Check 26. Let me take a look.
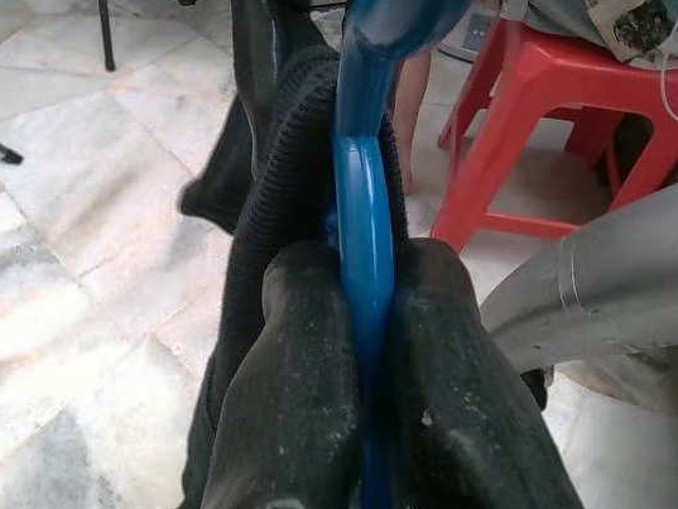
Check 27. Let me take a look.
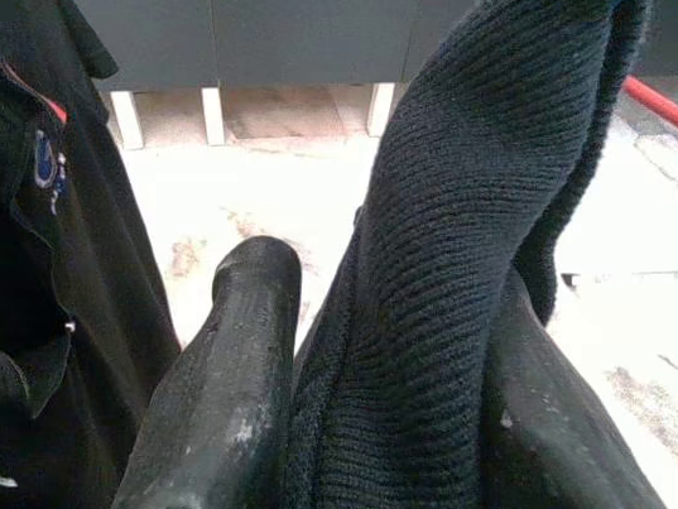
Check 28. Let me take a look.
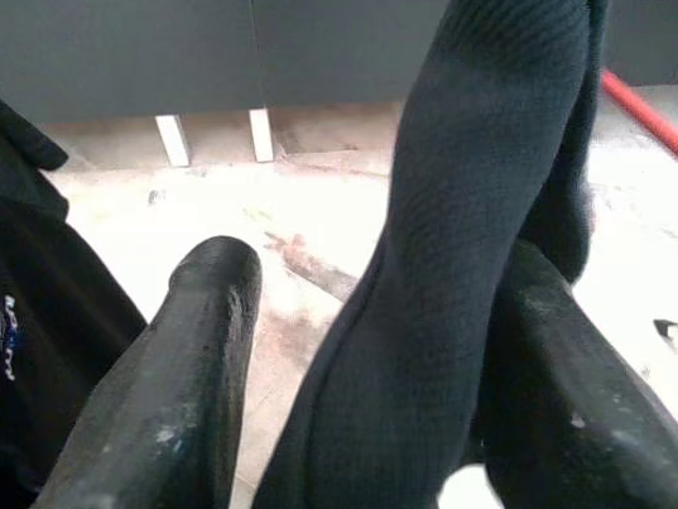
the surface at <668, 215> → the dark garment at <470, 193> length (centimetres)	111
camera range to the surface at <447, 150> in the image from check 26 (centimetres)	111
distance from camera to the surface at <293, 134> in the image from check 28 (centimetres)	112
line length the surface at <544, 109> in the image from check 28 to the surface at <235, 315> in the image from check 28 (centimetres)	5
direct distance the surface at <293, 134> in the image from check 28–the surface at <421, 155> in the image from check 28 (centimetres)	109
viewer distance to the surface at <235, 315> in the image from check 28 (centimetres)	7
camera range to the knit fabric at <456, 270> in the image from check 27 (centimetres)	6
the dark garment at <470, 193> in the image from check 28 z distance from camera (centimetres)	6
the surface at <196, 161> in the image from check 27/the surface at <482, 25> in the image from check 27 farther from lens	surface at <196, 161> in the image from check 27
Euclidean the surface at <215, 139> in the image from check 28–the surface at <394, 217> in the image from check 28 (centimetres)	111
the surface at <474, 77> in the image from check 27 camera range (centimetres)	7
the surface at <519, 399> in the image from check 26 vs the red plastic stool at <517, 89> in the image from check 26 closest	surface at <519, 399> in the image from check 26
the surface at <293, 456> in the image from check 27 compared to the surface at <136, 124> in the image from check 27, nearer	surface at <293, 456> in the image from check 27
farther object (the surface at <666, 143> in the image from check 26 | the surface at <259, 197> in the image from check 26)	surface at <666, 143> in the image from check 26
